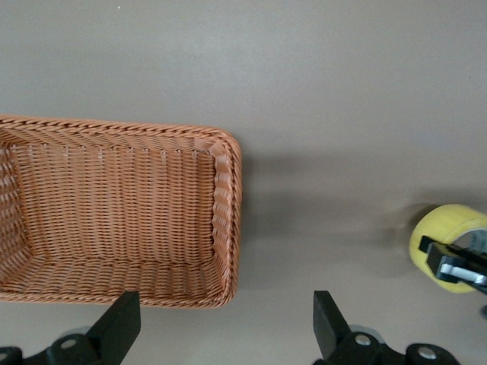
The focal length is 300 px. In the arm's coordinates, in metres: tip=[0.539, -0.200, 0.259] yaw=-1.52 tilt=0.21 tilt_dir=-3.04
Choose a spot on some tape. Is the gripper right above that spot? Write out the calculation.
Tape: at (449, 232)
Spot straight below the gripper: (234, 189)
Error right in the image ~ 0.269 m
Error up in the image ~ -0.064 m
Image right, in the arm's axes = (cos(yaw), sin(yaw)) = (cos(-1.52), sin(-1.52)) = (0.051, -0.999)
Image up, in the arm's axes = (-sin(yaw), cos(yaw)) = (0.999, 0.051)
Move = error right * image right + error up * image up = 0.269 * (0.051, -0.999) + (-0.064) * (0.999, 0.051) = (-0.050, -0.272) m
New position = tip + move = (0.539, -0.200) + (-0.050, -0.272) = (0.489, -0.472) m
Length of the move = sqrt((-0.050)**2 + (-0.272)**2) = 0.277 m
Lined up (within 0.02 m)? 0.277 >= 0.02, so no
